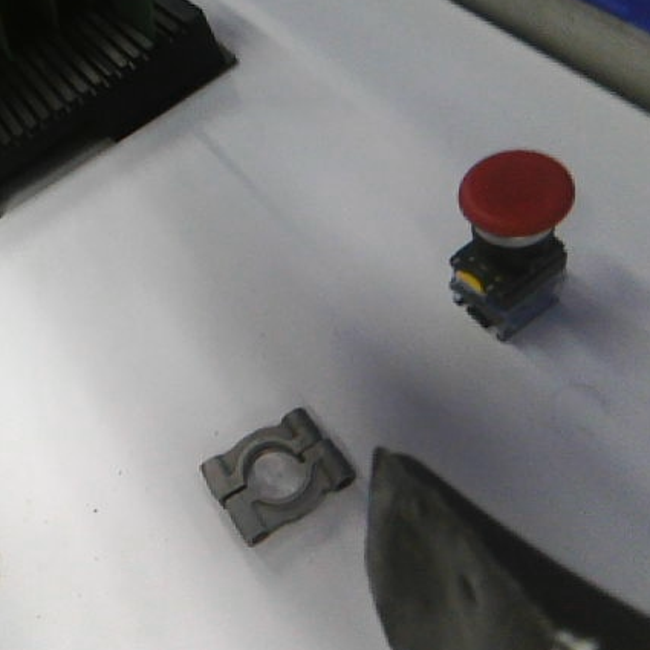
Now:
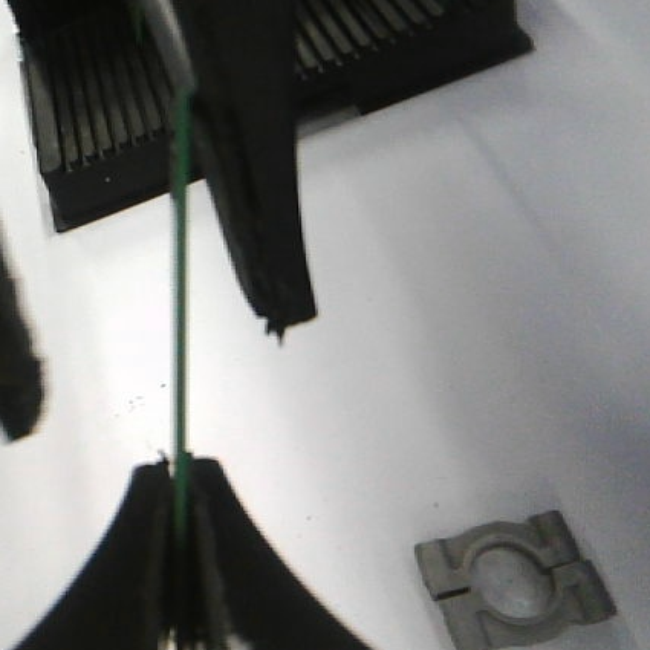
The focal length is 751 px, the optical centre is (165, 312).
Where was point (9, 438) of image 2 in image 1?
moved
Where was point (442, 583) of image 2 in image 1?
[223, 488]
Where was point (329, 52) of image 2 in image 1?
[71, 94]
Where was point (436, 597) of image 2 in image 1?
[222, 501]
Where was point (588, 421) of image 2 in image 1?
[318, 336]
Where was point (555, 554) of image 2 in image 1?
[302, 441]
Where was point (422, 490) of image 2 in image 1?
[205, 424]
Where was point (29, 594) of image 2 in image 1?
out of view
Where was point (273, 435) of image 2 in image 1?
[82, 416]
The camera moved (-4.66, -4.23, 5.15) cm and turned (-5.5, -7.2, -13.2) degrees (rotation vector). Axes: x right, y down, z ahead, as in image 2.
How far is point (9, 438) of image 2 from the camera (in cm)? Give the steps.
Same point in image 1: it moved, so can't triangulate
Estimated depth ≈ 11.7 cm
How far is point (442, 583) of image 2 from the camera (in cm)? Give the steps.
Same point in image 1: (223, 488)
Lens distortion: small
Corrected for the turn = (223, 488) rotated by (5.5, 7.2, 13.2) degrees = (283, 435)
Disparity in x = 283 - 442 = -159 px
Pixels from centre = 283 - 165 = 118 px
Depth = (focal length · move right - pixels from centre · move ahead) / disparity = (751 · (-4.66) - 118 · 5.15) / (-159) = (-3499.66 - 607.7) / (-159) = -4107.36 / (-159) = 25.8 cm
